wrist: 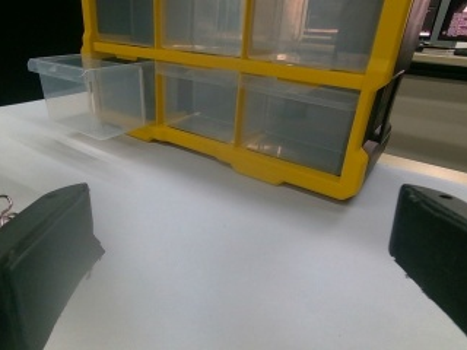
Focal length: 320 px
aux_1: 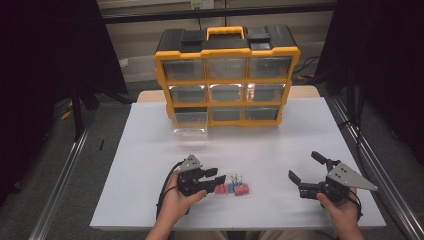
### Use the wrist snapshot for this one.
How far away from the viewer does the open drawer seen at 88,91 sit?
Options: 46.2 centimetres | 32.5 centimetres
32.5 centimetres

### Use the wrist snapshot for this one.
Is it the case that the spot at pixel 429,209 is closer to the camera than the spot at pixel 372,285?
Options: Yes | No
Yes

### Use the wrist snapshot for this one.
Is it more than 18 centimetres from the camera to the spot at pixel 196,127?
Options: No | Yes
Yes

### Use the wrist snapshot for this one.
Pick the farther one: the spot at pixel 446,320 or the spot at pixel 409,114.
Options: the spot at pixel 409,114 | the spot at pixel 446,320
the spot at pixel 409,114

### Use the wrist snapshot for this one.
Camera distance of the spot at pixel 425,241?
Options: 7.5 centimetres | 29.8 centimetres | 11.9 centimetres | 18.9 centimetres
7.5 centimetres

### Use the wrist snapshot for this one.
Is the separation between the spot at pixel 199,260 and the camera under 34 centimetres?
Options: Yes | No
Yes

